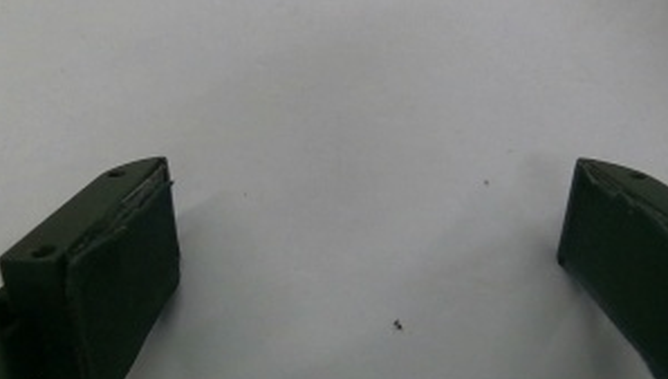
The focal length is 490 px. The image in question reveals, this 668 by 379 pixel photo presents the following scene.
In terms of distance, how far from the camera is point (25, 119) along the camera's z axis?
4.65 inches

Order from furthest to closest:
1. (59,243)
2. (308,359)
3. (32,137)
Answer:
(32,137) → (308,359) → (59,243)

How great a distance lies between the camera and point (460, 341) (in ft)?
0.317

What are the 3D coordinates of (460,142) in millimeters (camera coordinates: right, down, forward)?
(29, -11, 113)

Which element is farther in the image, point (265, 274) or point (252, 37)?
point (252, 37)

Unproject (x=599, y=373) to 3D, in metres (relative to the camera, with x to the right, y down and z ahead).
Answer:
(0.052, 0.036, 0.094)

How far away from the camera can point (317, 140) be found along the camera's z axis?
0.370ft

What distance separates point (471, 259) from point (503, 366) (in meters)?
0.022

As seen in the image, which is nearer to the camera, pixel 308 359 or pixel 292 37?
pixel 308 359

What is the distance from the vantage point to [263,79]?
123 mm

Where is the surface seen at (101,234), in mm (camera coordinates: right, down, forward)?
(-33, 6, 70)

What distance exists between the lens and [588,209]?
8.3 cm

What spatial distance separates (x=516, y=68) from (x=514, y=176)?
0.027 metres

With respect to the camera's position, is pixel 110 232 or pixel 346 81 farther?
pixel 346 81

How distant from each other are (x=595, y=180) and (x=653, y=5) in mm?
87

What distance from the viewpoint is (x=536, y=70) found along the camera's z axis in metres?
0.117

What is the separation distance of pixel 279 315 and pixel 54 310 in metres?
0.045

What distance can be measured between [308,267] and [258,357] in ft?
0.067

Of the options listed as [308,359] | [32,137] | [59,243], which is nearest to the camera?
[59,243]

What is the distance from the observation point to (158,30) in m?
0.130

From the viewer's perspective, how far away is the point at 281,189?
11.1 centimetres

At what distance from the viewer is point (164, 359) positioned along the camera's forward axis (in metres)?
0.095
